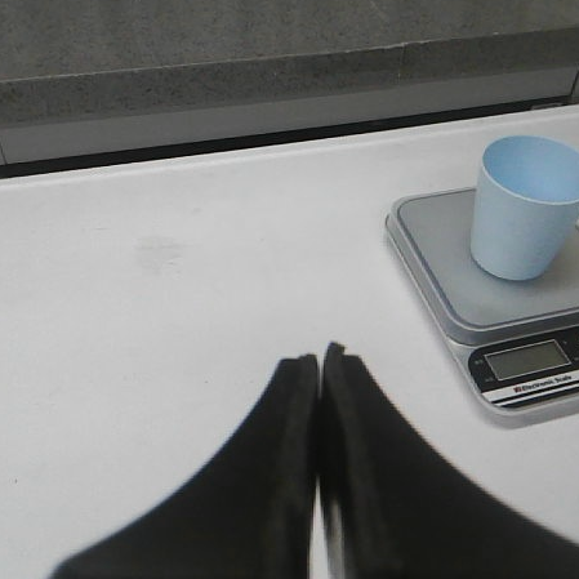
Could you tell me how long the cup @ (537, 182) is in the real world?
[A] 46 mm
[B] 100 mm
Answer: [B]
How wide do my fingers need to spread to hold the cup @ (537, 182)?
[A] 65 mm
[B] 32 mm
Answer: [A]
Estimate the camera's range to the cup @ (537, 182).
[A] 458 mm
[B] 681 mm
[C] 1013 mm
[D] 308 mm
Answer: [A]
